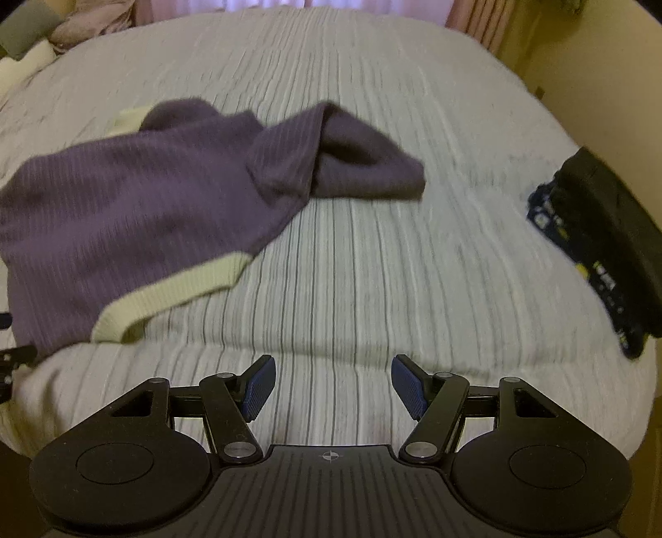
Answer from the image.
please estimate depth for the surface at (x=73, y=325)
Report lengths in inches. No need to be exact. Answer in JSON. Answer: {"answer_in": 9}
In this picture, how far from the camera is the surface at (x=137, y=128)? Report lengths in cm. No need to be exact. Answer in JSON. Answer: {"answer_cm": 36}
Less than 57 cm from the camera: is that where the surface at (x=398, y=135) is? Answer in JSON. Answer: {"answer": true}
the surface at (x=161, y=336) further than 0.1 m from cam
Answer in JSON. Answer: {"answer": true}
